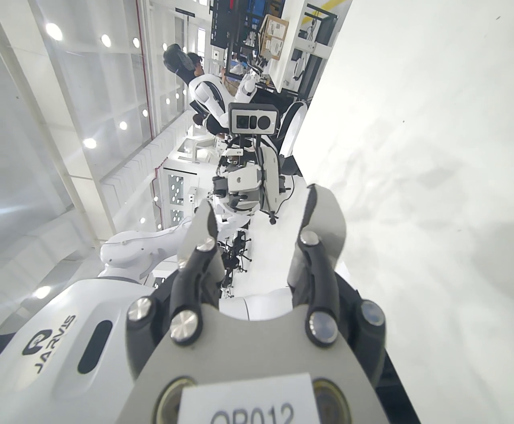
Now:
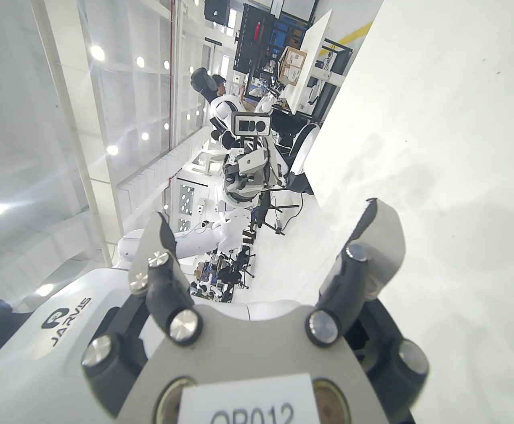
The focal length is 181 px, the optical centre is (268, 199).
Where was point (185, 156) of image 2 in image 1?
[169, 144]
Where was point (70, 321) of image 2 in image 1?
[54, 344]
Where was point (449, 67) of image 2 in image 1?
[456, 32]
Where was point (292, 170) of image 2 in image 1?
[281, 152]
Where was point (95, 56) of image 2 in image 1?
[52, 36]
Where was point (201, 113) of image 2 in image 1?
[181, 96]
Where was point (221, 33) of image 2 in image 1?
[193, 3]
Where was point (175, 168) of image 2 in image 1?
[160, 158]
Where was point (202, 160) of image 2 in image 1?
[188, 147]
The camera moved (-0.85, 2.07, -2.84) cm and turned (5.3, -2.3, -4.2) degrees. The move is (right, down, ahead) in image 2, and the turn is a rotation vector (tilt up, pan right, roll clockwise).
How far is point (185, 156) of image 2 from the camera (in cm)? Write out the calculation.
In image 1: (169, 144)
Lens distortion: small
Corrected for the turn = (169, 144) rotated by (-5.3, 2.3, 4.2) degrees = (184, 156)
Disparity in x = 184 - 185 = -1 px, too small to triangulate
Estimated depth ~ 506.4 cm
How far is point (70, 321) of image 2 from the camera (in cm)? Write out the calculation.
In image 1: (54, 344)
Lens distortion: too large to triangulate
Estimated depth ~ 29.3 cm
